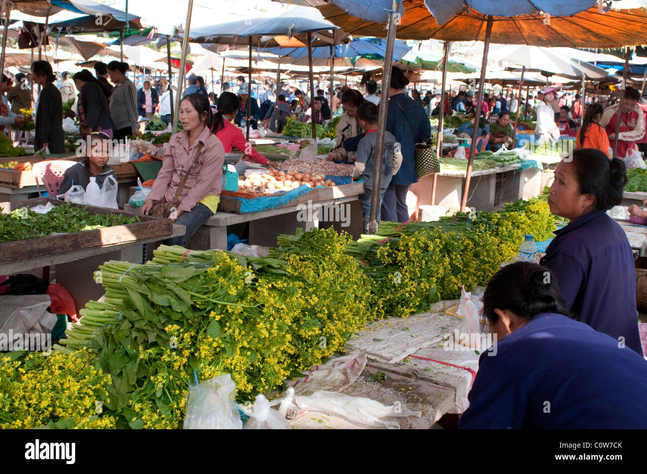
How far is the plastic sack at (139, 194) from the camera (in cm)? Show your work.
Edges: (141, 182), (129, 204)
Real size ≈ 23.5 cm
Size in the image = sqrt((141 - 129)^2 + (204 - 182)^2) = 25 px
Focal length ≈ 540 px
Distance from the camera = focal length * real size / size in the image = 540 * 23.5 / 25 = 507.6 cm
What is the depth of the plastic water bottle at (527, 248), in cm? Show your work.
Edges: (529, 234), (527, 261)
Real size ≈ 21.9 cm
Size in the image = sqrt((529 - 527)^2 + (261 - 234)^2) = 27 px
Distance from the camera = focal length * real size / size in the image = 540 * 21.9 / 27 = 438.0 cm
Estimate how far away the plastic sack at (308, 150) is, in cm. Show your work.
Edges: (312, 138), (312, 159)
Real size ≈ 29.1 cm
Size in the image = 159 - 138 = 21 px
Distance from the camera = focal length * real size / size in the image = 540 * 29.1 / 21 = 748.3 cm
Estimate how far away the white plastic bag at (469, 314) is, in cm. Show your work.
Edges: (461, 289), (480, 349)
Real size ≈ 36.5 cm
Size in the image = sqrt((480 - 461)^2 + (349 - 289)^2) = 63 px
Distance from the camera = focal length * real size / size in the image = 540 * 36.5 / 63 = 312.9 cm
